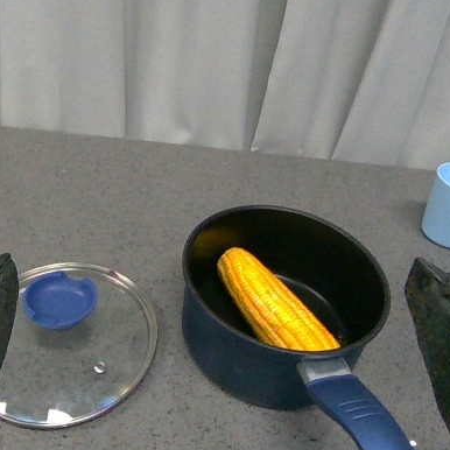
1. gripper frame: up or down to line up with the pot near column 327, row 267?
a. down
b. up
a
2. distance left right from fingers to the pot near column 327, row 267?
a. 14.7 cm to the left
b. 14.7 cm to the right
b
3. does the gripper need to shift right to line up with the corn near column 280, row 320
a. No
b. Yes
b
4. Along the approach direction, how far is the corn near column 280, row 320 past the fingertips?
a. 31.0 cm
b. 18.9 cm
b
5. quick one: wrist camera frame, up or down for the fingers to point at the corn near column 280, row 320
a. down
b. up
a
